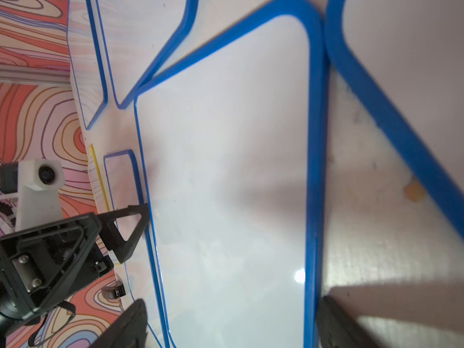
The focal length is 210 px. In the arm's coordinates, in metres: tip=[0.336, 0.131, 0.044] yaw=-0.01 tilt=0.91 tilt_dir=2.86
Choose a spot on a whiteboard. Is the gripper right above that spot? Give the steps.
Whiteboard: pixel (232, 129)
Going straight down, the gripper lands at: (284, 278)
Error right in the image ≈ -0.039 m
Error up in the image ≈ 0.074 m
Image right, in the arm's axes = (cos(yaw), sin(yaw)) = (cos(-0.01), sin(-0.01)) = (1.000, -0.010)
Image up, in the arm's axes = (-sin(yaw), cos(yaw)) = (0.010, 1.000)
Move = error right × image right + error up × image up = -0.039 × (1.000, -0.010) + 0.074 × (0.010, 1.000) = (-0.038, 0.074) m
Target = tip + move = (0.336, 0.131) + (-0.038, 0.074) = (0.298, 0.205) m
Distance to move = √((-0.038)² + 0.074²) = 0.083 m
Lined up (within 0.02 m)? 0.083 ≥ 0.02, so no
